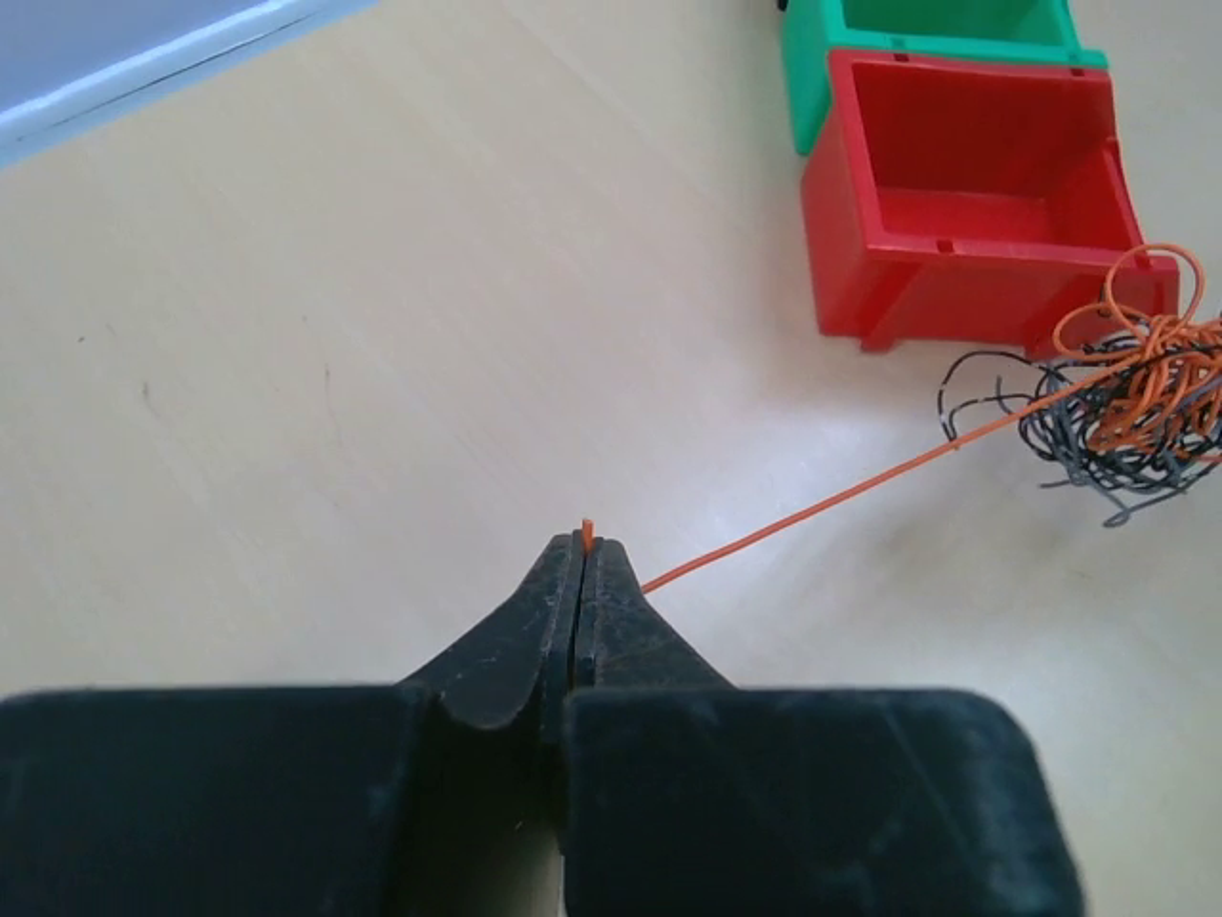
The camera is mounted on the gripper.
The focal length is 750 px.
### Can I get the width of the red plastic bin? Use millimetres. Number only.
164

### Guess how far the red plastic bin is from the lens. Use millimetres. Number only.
420

